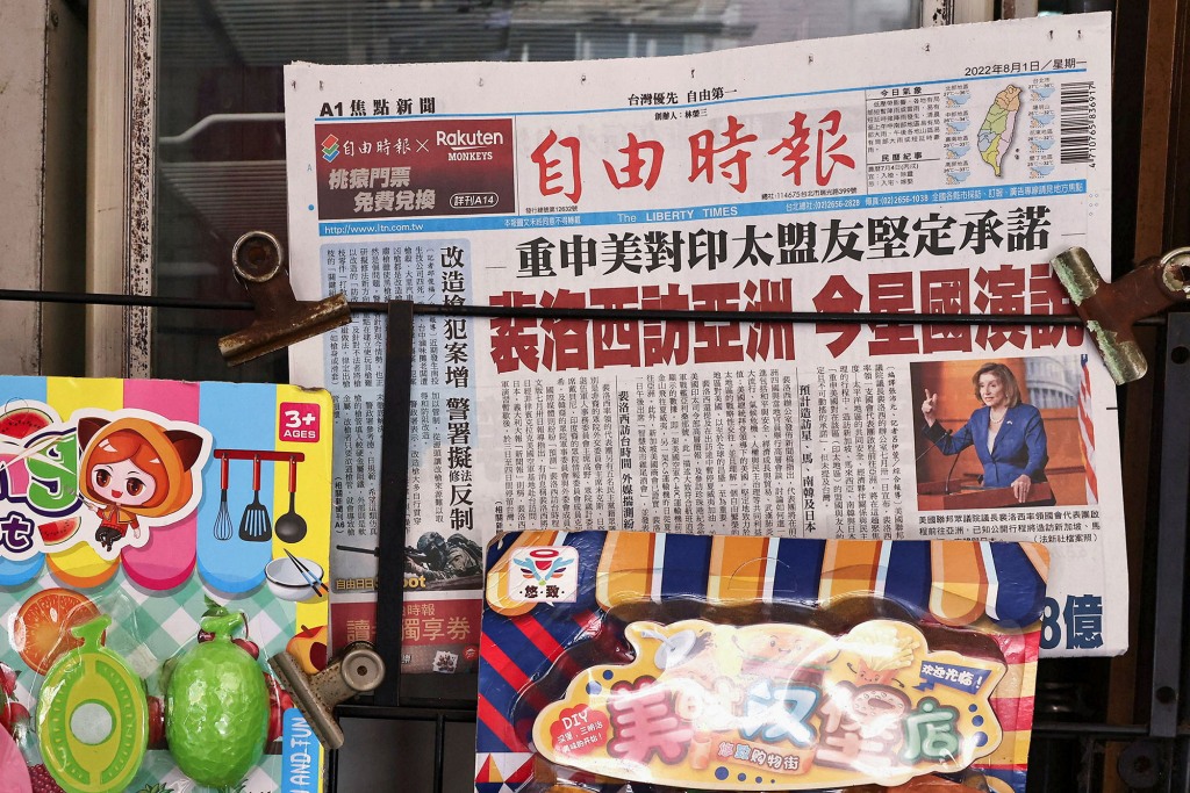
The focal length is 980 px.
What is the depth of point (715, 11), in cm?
47.3
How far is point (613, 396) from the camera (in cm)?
44.0
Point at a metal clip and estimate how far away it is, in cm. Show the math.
Pixel: (276, 303)
Edges: (246, 233), (291, 344)
Size in pixels = sqrt((291 - 246)^2 + (344 - 233)^2) = 120 px
True size ≈ 5.2 cm
Distance = focal length * true size / size in pixels = 980 * 5.2 / 120 = 42.5 cm
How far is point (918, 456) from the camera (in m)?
0.435
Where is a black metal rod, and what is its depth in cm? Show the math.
Pixel: (393, 500)
Edges: (389, 704), (400, 301)
Size in pixels = sqrt((400 - 389)^2 + (704 - 301)^2) = 403 px
True size ≈ 17.4 cm
Distance = focal length * true size / size in pixels = 980 * 17.4 / 403 = 42.3 cm
